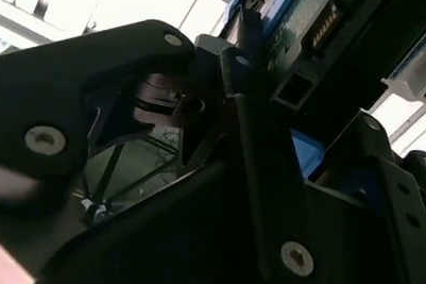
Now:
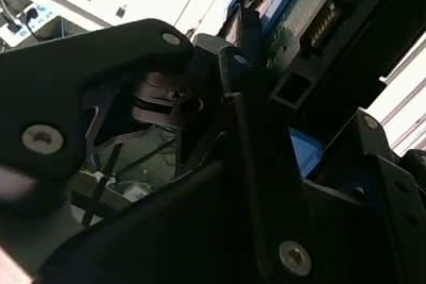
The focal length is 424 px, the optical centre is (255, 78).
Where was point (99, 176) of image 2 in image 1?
[88, 203]
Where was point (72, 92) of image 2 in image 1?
on the gripper
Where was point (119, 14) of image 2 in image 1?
hidden
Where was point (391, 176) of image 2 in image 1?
on the gripper
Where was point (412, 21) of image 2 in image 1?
on the gripper
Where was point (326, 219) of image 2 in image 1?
on the gripper
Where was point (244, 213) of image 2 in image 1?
on the gripper
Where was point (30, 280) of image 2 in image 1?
on the gripper
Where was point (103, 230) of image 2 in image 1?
on the gripper
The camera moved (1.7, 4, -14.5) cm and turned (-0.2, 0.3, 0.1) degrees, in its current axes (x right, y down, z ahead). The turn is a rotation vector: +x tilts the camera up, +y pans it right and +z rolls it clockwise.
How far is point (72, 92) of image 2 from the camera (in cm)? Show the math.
Match in image 1: it moves with the camera, so can't triangulate
Estimated depth ≈ 7.9 cm
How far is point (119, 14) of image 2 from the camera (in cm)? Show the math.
Match in image 1: hidden, so can't triangulate
Estimated depth ≈ 49.3 cm
